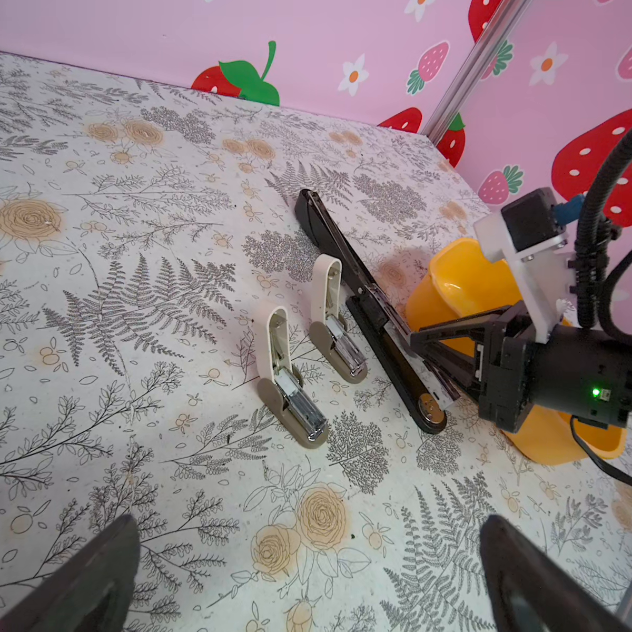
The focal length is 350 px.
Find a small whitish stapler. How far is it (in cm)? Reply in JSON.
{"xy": [279, 387], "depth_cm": 26.9}
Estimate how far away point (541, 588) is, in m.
0.069
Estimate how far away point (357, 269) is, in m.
0.377
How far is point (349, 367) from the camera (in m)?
0.323
